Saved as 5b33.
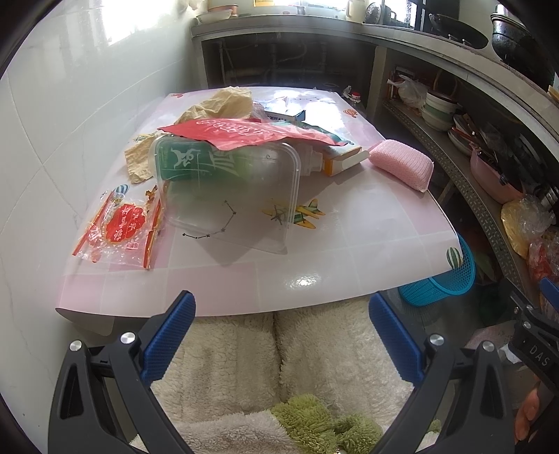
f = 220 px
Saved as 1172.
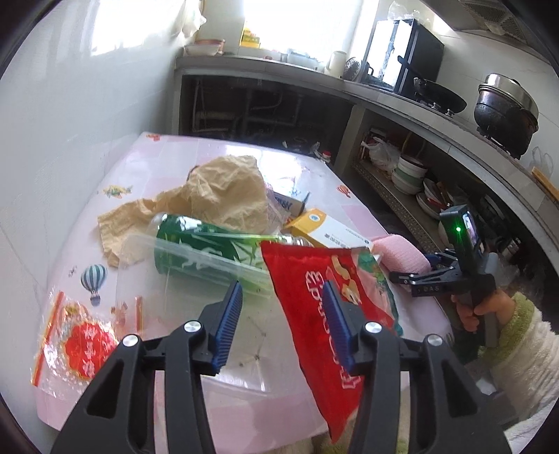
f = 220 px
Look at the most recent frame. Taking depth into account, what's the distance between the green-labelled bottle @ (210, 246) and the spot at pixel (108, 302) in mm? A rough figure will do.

146

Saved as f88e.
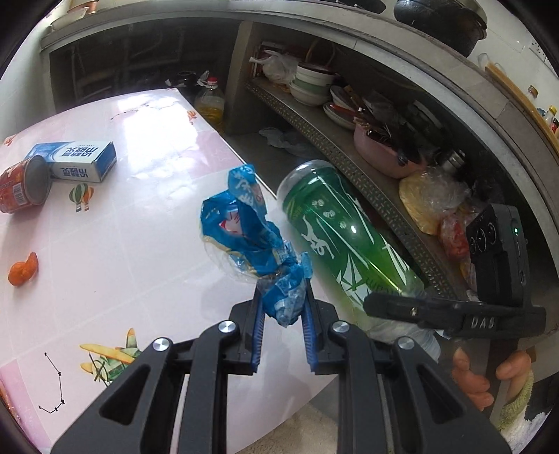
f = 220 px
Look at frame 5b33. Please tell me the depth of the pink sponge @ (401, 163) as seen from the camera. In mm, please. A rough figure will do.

271

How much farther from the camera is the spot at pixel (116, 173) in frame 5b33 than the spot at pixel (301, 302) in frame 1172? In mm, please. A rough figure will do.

189

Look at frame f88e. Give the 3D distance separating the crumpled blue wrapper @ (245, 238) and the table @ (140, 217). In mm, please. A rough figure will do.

157

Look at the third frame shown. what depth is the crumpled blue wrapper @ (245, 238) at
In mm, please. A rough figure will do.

97

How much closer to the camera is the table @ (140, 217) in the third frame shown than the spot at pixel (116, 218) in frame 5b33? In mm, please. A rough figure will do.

59

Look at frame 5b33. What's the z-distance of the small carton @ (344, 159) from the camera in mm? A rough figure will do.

276

